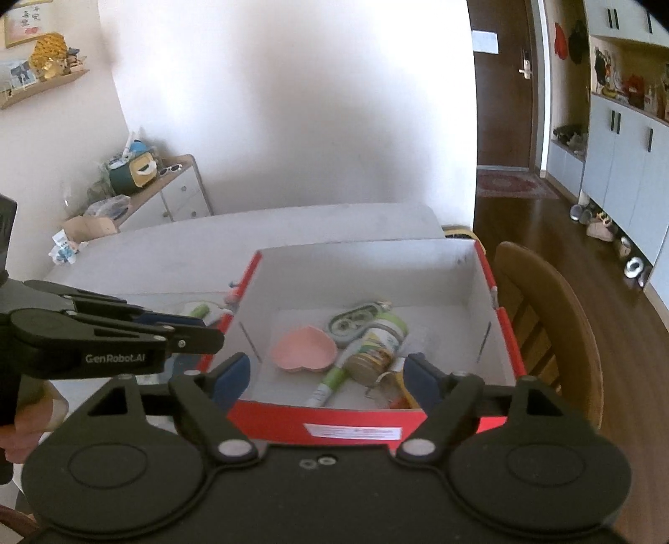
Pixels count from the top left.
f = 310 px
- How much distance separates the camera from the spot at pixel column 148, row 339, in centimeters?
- About 13.0 cm.
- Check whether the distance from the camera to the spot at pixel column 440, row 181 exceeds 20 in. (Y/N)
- Y.
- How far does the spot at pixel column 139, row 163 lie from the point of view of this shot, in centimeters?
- About 103.5 cm.
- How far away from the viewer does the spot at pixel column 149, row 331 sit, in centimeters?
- About 14.2 cm.
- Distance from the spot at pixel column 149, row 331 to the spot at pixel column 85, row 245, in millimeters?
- About 1035 mm.
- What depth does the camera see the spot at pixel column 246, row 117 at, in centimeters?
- About 112.3 cm.
